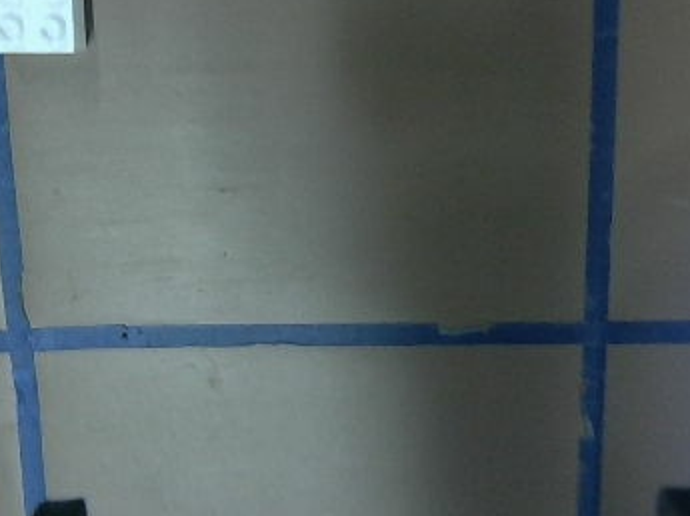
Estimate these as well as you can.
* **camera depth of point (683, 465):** 0.42 m.
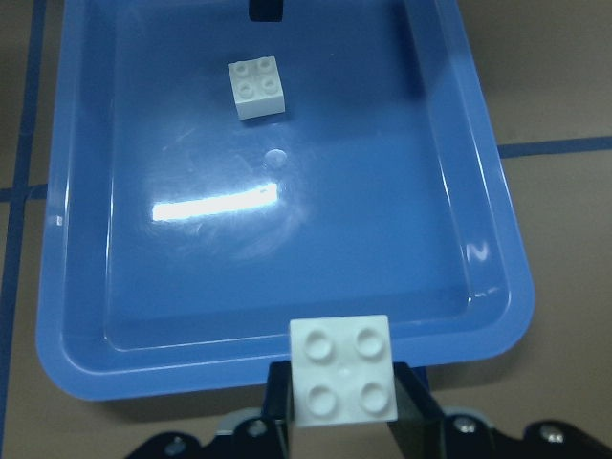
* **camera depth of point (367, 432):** 0.24 m.
